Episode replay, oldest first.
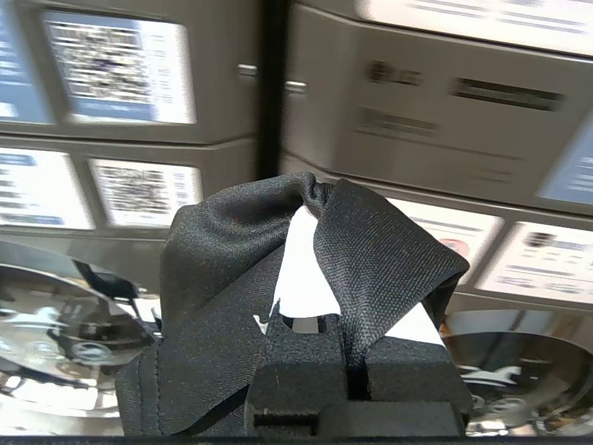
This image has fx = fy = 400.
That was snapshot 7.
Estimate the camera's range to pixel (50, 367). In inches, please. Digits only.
28.5
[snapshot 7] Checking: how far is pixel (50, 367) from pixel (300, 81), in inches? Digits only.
27.7
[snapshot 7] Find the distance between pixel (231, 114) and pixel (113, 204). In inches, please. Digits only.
6.6
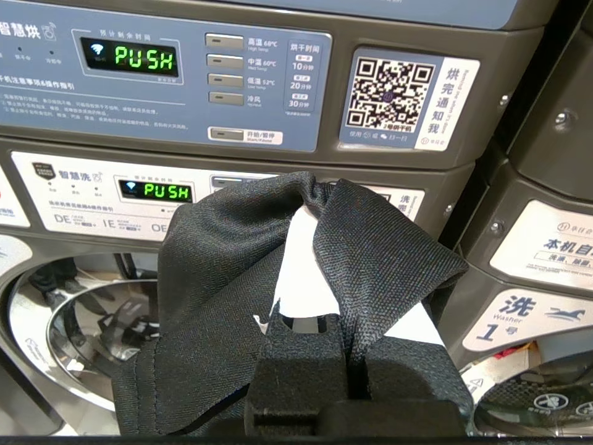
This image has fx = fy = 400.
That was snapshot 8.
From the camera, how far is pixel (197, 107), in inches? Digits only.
12.9
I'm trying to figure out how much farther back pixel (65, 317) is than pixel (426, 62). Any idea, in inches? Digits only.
11.3
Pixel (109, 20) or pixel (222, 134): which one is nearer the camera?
pixel (109, 20)
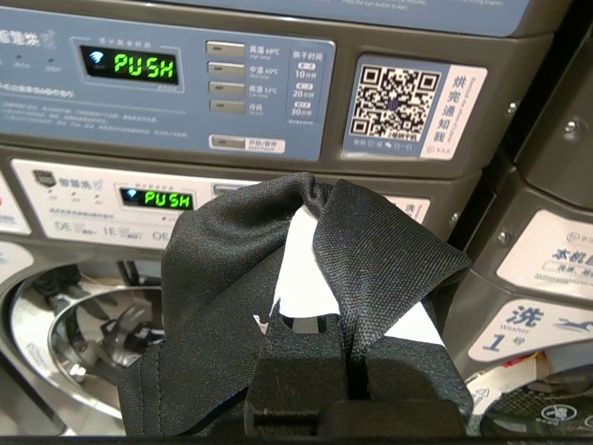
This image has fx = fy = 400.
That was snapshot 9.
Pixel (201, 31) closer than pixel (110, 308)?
Yes.
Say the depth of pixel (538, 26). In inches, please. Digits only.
11.2
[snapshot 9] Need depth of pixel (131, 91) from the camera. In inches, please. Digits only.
12.2
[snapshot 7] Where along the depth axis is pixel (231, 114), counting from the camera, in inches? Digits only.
14.2
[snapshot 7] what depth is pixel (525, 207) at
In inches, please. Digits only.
13.9
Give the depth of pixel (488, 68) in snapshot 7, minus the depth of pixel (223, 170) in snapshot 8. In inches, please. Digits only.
-4.1
